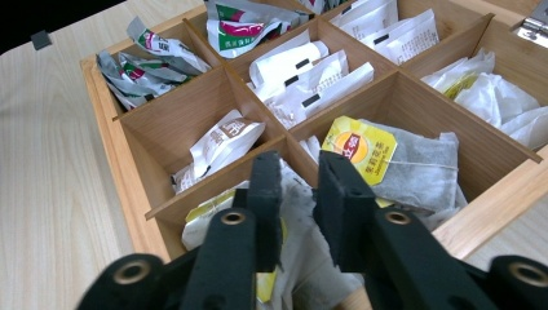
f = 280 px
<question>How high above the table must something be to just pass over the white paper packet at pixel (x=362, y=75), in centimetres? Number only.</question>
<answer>7.7</answer>
